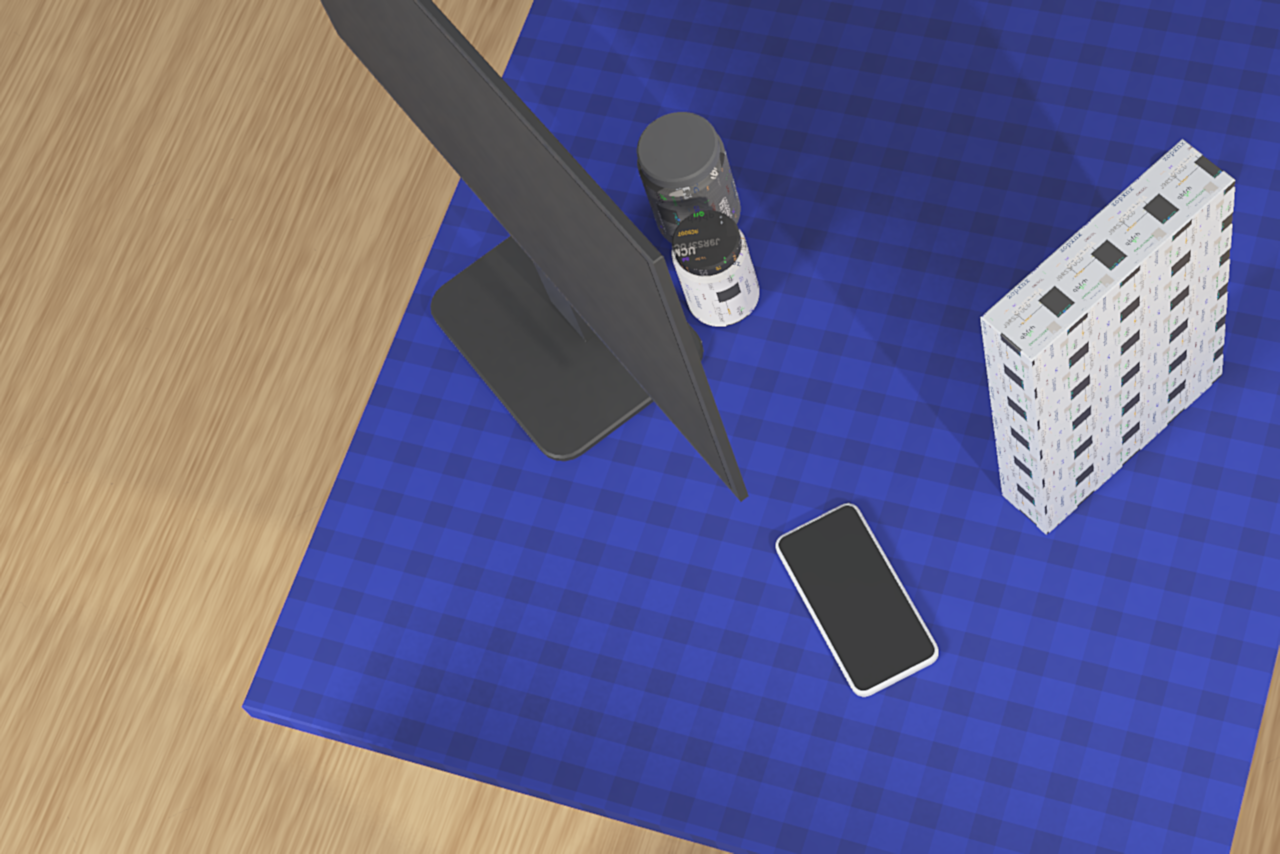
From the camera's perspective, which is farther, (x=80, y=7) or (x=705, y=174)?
(x=80, y=7)

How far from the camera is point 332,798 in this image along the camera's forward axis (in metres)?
2.70

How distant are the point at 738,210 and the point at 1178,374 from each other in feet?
1.41

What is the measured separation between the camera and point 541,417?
79.69 inches

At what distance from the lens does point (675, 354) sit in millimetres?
1623

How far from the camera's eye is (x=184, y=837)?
2.71 metres

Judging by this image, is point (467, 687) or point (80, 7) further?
point (80, 7)

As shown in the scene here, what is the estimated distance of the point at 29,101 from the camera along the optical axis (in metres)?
3.24

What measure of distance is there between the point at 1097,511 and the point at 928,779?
263 millimetres

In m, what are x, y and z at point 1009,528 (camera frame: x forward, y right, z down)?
(1.909, 0.301, 0.083)

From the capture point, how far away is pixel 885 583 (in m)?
1.90

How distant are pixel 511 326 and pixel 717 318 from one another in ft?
0.61

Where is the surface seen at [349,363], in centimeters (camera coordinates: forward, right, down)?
(295.4, -36.6, -8.0)

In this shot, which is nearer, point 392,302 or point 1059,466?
point 1059,466

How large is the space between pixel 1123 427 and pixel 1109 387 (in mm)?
92

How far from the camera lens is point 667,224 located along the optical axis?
2.05 metres

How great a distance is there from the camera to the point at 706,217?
197.3 centimetres
